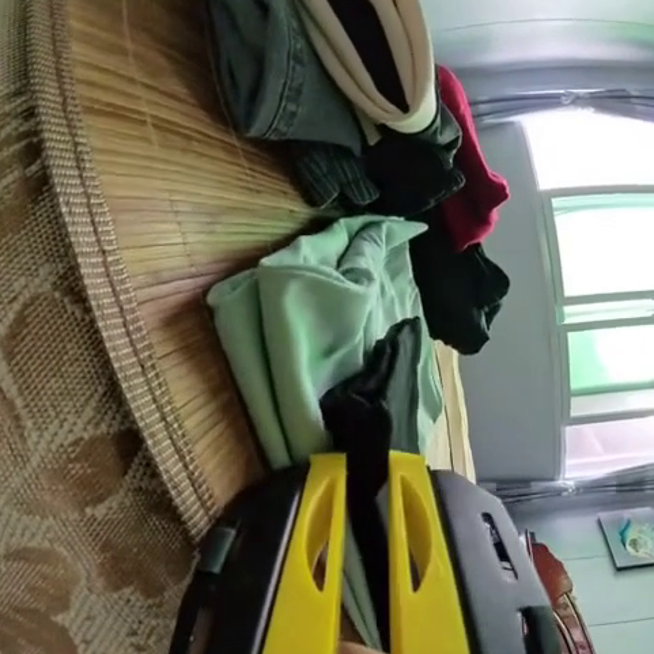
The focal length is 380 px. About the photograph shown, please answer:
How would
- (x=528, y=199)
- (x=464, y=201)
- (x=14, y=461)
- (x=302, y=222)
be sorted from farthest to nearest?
(x=528, y=199) > (x=464, y=201) > (x=302, y=222) > (x=14, y=461)

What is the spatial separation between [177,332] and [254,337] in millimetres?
38

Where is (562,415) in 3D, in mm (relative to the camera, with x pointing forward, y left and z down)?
(3084, -2180, 685)

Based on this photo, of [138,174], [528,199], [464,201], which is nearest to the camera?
[138,174]

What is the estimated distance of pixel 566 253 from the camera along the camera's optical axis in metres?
2.936

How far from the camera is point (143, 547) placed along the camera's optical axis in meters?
0.132

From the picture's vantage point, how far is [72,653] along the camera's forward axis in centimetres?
11.3

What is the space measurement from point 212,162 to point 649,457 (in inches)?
175.69

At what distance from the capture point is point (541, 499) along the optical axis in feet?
10.545

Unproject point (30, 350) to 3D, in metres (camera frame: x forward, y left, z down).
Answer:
(0.116, 0.104, -0.001)

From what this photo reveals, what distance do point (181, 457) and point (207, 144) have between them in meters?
0.177

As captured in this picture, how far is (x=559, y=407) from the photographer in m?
3.083

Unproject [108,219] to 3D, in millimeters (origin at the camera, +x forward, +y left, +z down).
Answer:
(132, 79, -45)

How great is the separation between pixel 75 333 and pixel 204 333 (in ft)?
0.198

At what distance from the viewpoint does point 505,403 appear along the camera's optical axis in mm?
3226

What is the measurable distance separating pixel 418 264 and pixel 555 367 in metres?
2.887

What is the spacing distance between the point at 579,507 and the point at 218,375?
4.270 metres

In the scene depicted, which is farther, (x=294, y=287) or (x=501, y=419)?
(x=501, y=419)

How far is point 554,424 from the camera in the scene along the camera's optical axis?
3.126 meters

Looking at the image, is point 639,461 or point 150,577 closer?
point 150,577

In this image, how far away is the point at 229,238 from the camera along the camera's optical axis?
0.216m

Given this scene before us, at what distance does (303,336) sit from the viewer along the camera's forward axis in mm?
197

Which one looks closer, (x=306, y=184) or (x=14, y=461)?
(x=14, y=461)
